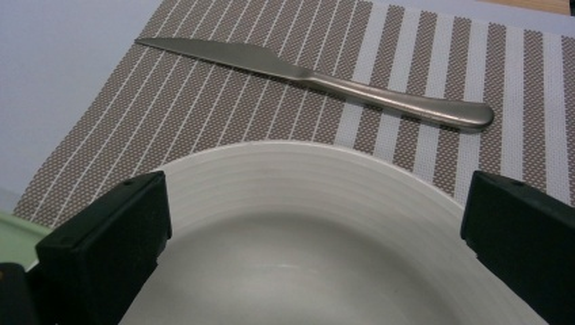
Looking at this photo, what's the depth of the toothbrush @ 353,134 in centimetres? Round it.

Not in this picture

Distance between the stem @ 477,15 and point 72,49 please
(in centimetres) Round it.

Can't see any stem

Can you see a knife? Answer yes or no.

Yes

Could you tell me how far apart point 309,133 and point 255,256 really are in centimetres? Round it.

8cm

